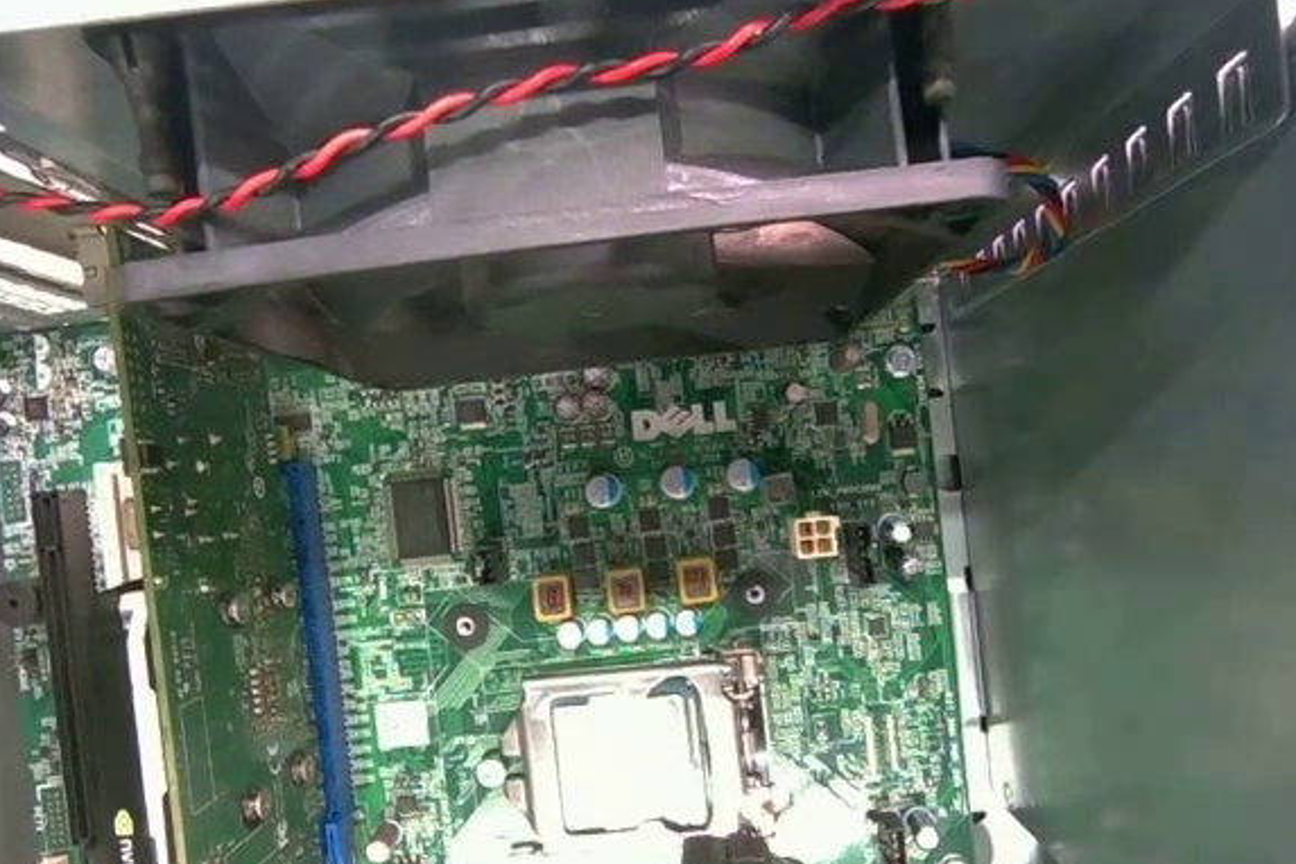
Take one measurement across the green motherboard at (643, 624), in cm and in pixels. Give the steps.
Actual span ≈ 18.0 cm
Edge pixels: (154, 676), (945, 592)
Apparent span = √((945 - 154)² + (676 - 592)²) = 795 px
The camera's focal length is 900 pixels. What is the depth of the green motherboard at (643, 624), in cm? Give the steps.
Depth = focal length · actual span / apparent span = 900 · 18.0 / 795 = 20.4 cm
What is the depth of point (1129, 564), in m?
0.153
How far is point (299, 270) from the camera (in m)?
0.088
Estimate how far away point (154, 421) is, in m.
0.167
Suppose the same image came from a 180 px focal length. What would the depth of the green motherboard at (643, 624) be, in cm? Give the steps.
Depth = focal length · actual span / apparent span = 180 · 18.0 / 795 = 4.1 cm
